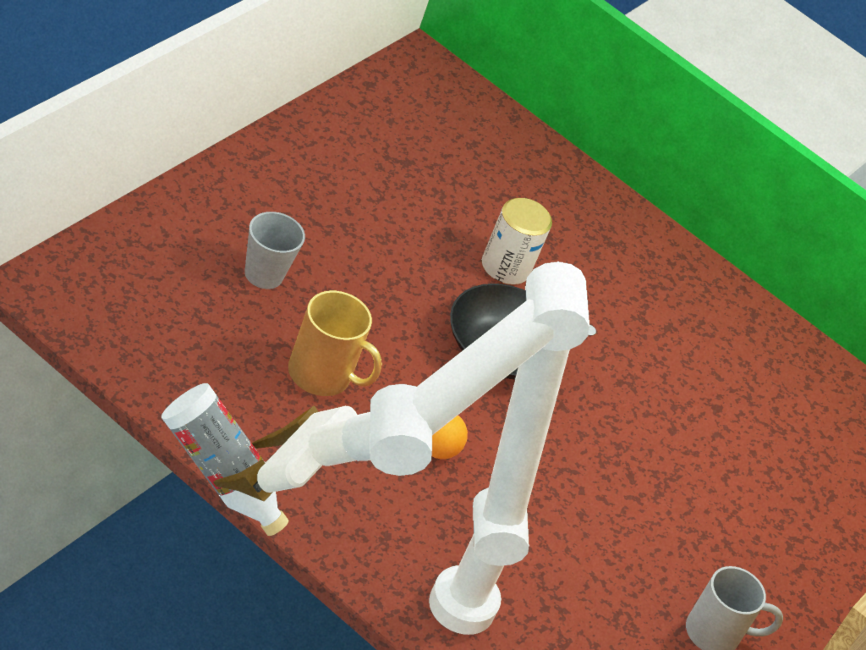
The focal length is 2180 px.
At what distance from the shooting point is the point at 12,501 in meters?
3.405

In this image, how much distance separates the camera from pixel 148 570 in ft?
12.182

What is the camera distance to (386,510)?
278.1cm

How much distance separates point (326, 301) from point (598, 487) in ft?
1.447

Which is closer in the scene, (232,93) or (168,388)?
(168,388)

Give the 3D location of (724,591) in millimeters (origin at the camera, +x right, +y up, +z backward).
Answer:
(373, -341, -2788)

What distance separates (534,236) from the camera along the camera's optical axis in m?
3.061

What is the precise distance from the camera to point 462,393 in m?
2.263

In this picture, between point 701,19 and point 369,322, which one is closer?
point 369,322

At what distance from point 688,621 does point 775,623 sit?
110 mm

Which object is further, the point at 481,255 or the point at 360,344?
the point at 481,255

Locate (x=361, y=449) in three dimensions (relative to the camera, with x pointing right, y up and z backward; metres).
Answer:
(-0.075, -0.131, -2.287)

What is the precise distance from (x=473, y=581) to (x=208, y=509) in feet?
4.220

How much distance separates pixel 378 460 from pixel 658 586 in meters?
0.699

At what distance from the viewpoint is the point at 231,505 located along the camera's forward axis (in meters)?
2.496

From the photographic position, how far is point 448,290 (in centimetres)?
309.0

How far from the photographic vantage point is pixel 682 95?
321.5 centimetres
